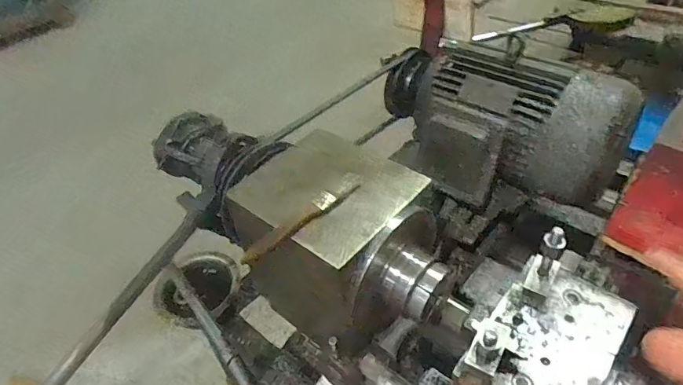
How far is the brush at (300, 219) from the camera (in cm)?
47.0
